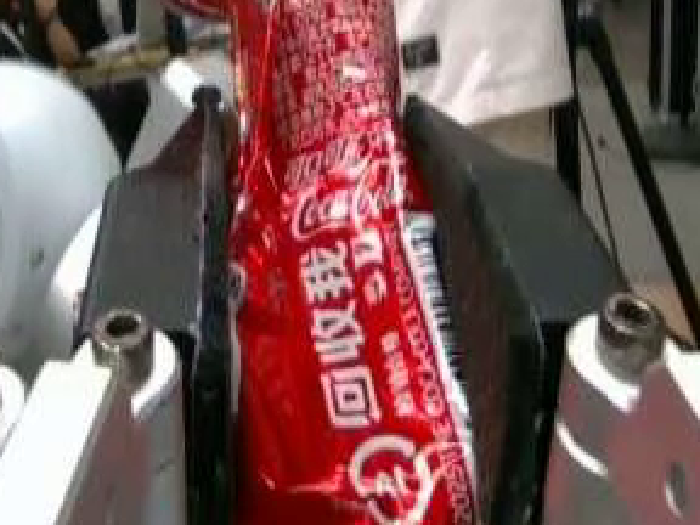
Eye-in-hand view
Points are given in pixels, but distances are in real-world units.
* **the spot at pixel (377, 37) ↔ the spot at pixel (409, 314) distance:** 35 millimeters.
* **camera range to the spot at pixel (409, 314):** 109 millimeters.
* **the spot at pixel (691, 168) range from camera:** 3414 millimeters.
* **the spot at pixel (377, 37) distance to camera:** 124 millimeters.
